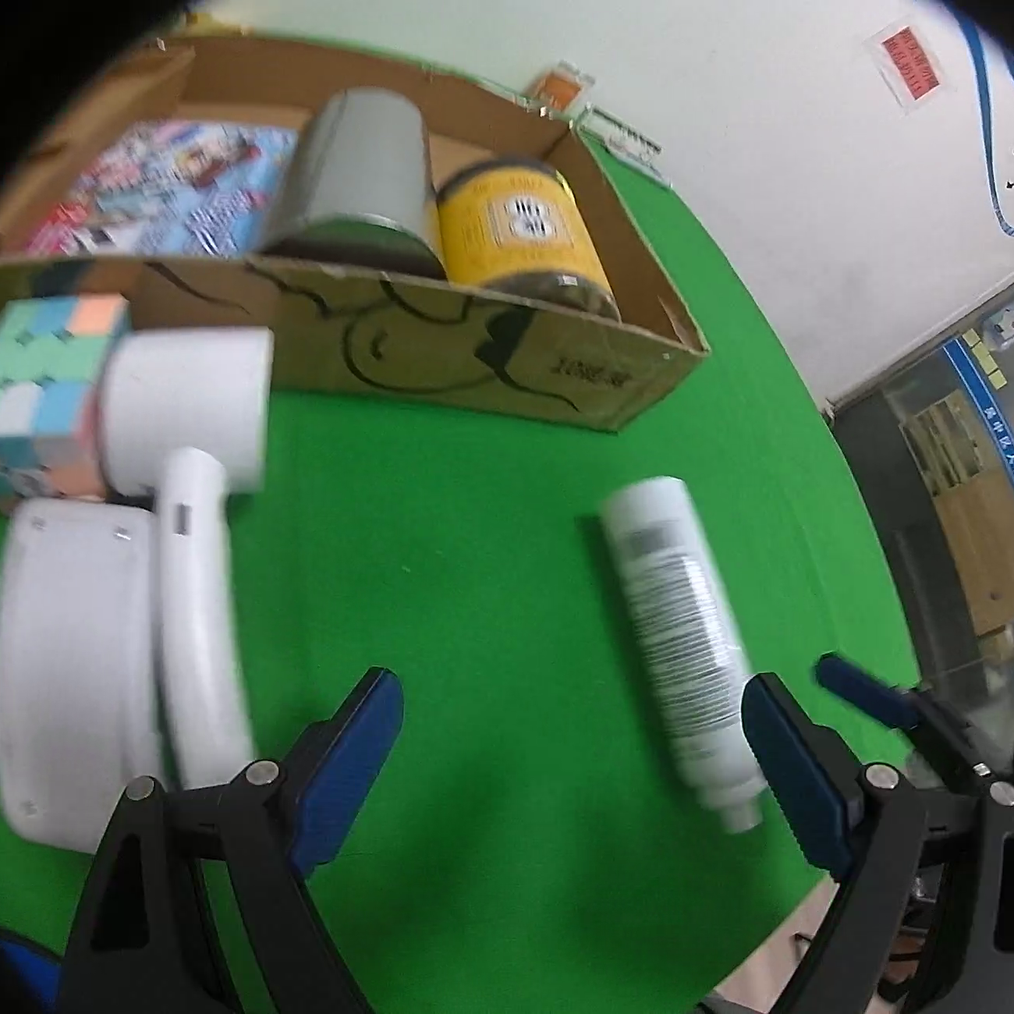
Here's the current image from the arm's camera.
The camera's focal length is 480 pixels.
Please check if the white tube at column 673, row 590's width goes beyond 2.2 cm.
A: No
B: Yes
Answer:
B: Yes
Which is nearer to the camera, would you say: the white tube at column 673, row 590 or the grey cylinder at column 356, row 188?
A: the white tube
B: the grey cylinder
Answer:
B: the grey cylinder
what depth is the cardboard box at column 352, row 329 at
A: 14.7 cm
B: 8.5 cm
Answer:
A: 14.7 cm
